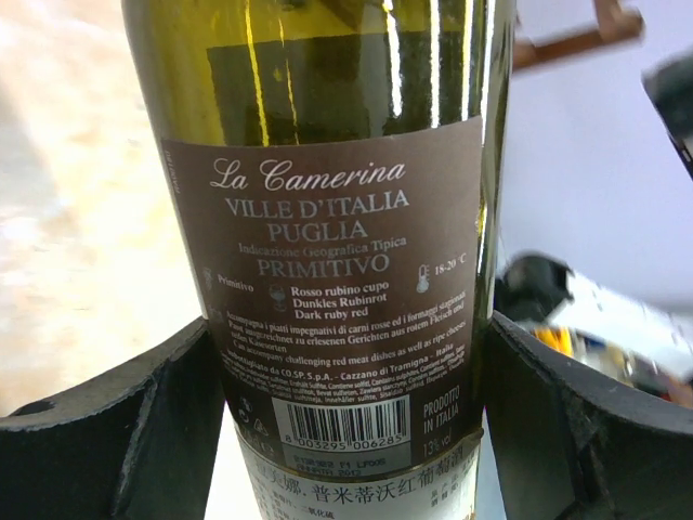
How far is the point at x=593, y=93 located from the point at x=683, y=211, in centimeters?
About 26.9 centimeters.
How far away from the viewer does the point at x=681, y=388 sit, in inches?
About 23.6 inches.
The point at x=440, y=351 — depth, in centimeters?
About 9.1 centimeters.
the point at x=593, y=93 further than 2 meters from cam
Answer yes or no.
No.
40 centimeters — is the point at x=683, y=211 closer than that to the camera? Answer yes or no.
No.
